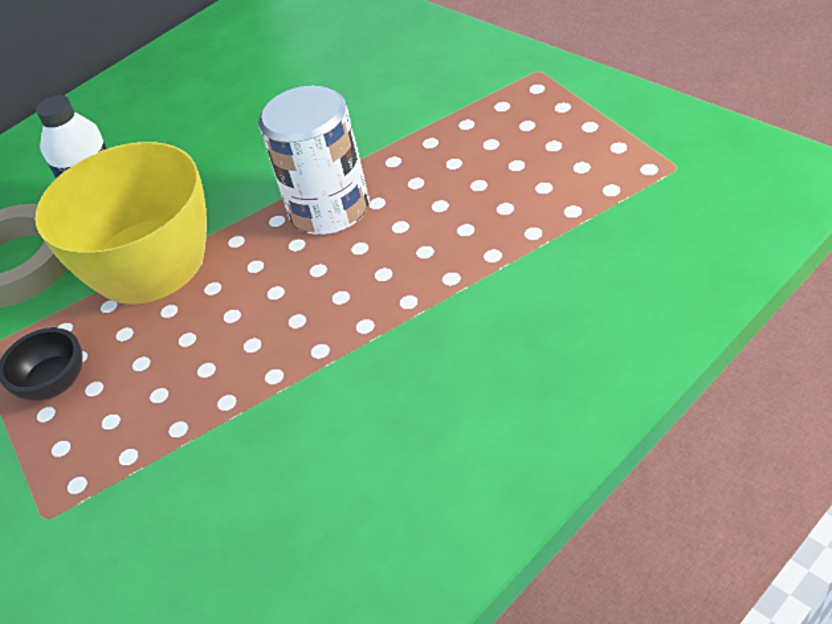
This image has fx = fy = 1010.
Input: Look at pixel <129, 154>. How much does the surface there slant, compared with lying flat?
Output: 86 deg.
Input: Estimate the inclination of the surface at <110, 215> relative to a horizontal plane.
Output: 72 deg.
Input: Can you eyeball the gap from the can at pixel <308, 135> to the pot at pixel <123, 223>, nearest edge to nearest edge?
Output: 0.060 m.
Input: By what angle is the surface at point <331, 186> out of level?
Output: 90 deg.
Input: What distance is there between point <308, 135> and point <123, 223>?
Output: 0.222 m.
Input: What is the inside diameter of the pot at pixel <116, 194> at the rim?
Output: 0.136 m.
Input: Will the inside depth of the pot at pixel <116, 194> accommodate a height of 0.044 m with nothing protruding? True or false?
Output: True.
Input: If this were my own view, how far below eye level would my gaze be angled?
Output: 46 deg.
